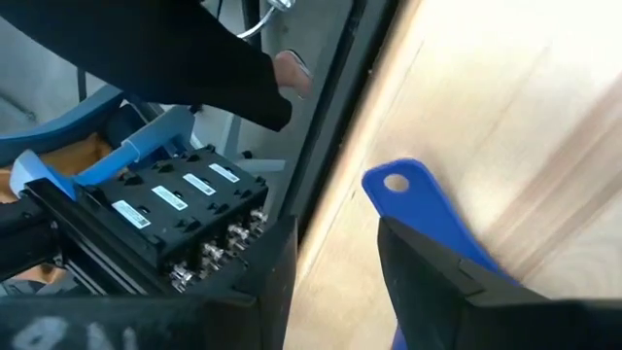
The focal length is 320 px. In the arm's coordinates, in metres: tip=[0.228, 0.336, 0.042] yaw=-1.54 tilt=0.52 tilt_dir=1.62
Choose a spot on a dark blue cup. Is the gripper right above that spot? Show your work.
Dark blue cup: at (413, 198)
Where the gripper would land: (379, 186)
Offset right in the image ≈ 0.015 m
Offset up in the image ≈ -0.004 m
Image right, in the arm's axes = (cos(yaw), sin(yaw)) = (cos(-1.54), sin(-1.54)) = (0.031, -1.000)
Image up, in the arm's axes = (-sin(yaw), cos(yaw)) = (1.000, 0.031)
Move = offset right × image right + offset up × image up = 0.015 × (0.031, -1.000) + (-0.004) × (1.000, 0.031) = (-0.004, -0.015) m
Goal = tip + move = (0.228, 0.336) + (-0.004, -0.015) = (0.224, 0.321) m
Distance to move = √((-0.004)² + (-0.015)²) = 0.016 m
Lined up (within 0.02 m)? 0.016 < 0.02, so yes
